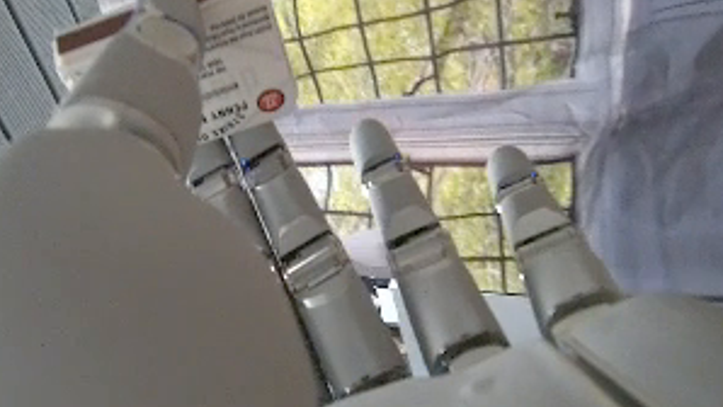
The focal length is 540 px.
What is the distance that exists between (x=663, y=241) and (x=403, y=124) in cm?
32.5

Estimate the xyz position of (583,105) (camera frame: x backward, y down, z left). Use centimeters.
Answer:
(-59.8, -9.0, -22.4)

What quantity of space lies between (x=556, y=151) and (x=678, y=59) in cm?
12.7

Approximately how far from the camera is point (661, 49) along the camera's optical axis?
56.1cm

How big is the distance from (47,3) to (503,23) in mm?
1203

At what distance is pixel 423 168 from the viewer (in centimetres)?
68.7

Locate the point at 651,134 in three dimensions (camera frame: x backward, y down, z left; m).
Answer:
(-0.607, -0.063, -0.296)

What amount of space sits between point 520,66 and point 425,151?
5.29 inches

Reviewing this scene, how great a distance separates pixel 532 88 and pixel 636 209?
0.582 ft

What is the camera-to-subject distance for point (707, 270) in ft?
2.162

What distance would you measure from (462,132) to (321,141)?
18.9 centimetres

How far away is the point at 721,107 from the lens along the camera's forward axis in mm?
592

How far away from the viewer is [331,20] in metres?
0.619

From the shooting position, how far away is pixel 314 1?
0.611 m

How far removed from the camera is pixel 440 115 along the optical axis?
682 millimetres

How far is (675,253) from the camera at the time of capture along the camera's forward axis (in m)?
0.667

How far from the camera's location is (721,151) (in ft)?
2.019

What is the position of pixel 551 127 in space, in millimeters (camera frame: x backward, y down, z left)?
(-612, -72, -198)
